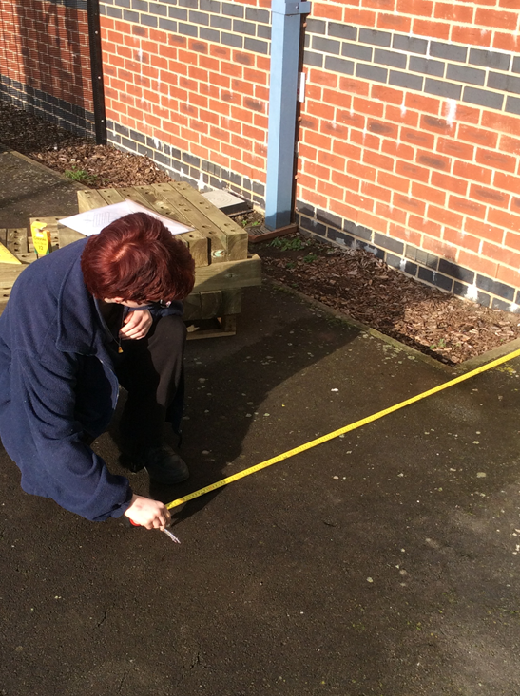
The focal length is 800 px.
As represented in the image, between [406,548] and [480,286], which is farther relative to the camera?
[480,286]

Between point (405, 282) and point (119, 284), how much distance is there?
4017 millimetres

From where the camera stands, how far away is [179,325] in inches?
146

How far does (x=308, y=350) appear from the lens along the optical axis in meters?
5.28

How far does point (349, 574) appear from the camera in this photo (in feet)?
10.9

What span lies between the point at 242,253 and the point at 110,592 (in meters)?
2.61

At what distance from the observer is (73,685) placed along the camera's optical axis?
2.82m

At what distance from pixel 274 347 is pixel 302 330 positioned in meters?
0.33

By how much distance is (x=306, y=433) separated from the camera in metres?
4.35

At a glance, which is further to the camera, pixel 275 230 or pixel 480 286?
pixel 275 230

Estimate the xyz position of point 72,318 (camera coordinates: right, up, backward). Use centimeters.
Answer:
(-68, 11, -292)

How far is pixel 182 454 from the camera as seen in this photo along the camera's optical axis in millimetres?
4137

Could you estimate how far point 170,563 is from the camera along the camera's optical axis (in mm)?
3394

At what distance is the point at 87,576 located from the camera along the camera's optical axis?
3312 mm

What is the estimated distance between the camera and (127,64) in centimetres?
932

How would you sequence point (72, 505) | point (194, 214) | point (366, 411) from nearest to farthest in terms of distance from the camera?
point (72, 505)
point (366, 411)
point (194, 214)

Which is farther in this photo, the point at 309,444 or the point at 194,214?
the point at 194,214

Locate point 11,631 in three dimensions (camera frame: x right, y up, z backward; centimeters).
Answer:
(-96, -110, -304)

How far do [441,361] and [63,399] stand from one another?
310cm

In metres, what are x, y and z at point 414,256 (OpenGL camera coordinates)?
(1.21, 0.71, -6.32)

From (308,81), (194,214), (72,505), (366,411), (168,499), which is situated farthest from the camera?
(308,81)

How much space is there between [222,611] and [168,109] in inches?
267

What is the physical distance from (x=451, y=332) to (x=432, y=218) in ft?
3.17
